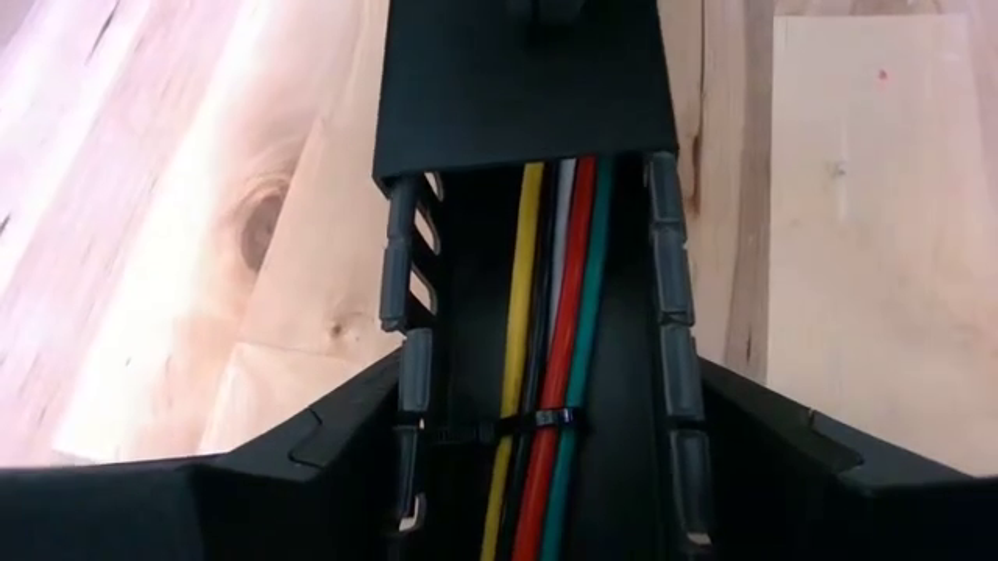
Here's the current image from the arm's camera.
the ziptie at pixel 523,421 distance (gripper tips) (cm):
1.3
